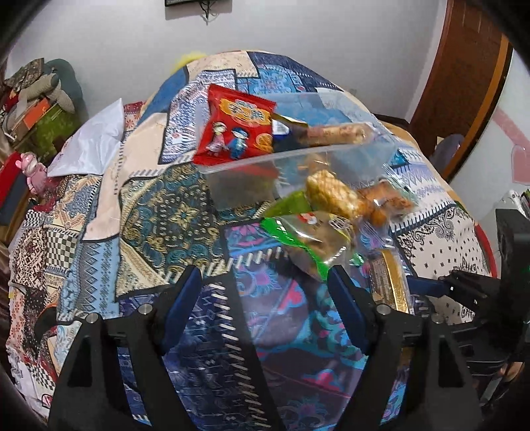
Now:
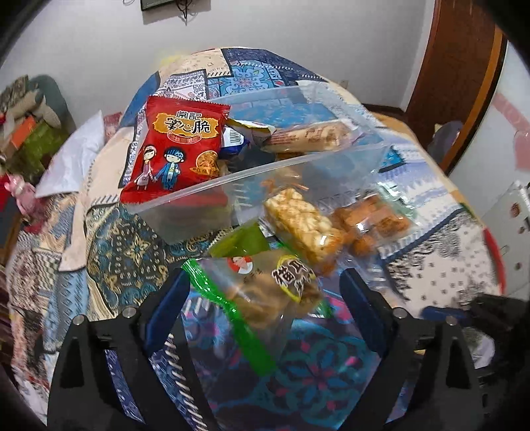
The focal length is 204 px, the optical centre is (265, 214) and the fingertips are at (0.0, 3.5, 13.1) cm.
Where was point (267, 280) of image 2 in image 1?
[327, 227]
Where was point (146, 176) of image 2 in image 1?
[219, 144]
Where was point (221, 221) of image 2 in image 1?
[265, 194]
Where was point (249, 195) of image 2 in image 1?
[287, 176]
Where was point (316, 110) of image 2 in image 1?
[336, 115]
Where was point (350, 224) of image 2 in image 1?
[369, 199]
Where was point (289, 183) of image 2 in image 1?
[322, 168]
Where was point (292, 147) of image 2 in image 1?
[325, 140]
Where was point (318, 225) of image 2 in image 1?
[348, 196]
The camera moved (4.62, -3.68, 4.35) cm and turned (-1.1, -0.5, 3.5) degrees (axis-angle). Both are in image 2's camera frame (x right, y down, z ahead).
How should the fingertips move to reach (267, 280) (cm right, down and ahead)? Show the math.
Same point in image 1: (327, 227)
Lens distortion: small
Without the rotation = (327, 227) rotated by (1.1, 0.5, -3.5) degrees = (329, 219)
Shift in x = 329 - 267 = 62 px
Pixels from centre = 329 - 265 = 64 px
Depth = (focal length × move right - pixels from centre × move ahead) / shift = (204 × 4.62 - 64 × 4.35) / 62 = (942.48 - 278.4) / 62 = 664.08 / 62 = 10.7 cm
Right of the camera = (x - centre x) × depth / focal length = (267 - 265) × 10.7 / 204 = 0.1 cm
Down from the camera = (y - centre y) × depth / focal length = (280 - 214) × 10.7 / 204 = 3.5 cm
From the fingertips = (right, down, depth) - fingertips = (0.1, 3.5, 10.7) - (0.0, 3.5, 13.1) = (0.1, 0.0, -2.4) cm
If I closed now, would that point be between the fingertips? yes
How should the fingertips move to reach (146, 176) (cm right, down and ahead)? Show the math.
Same point in image 1: (219, 144)
Lens distortion: too large to triangulate
Depth ≈ 13.9 cm
Right of the camera ≈ -9.3 cm
Down from the camera ≈ -3.0 cm
From the fingertips = (right, down, depth) - fingertips = (-9.3, -3.0, 13.9) - (0.0, 3.5, 13.1) = (-9.3, -6.5, 0.8) cm
If I closed now, would that point be between the fingertips? no
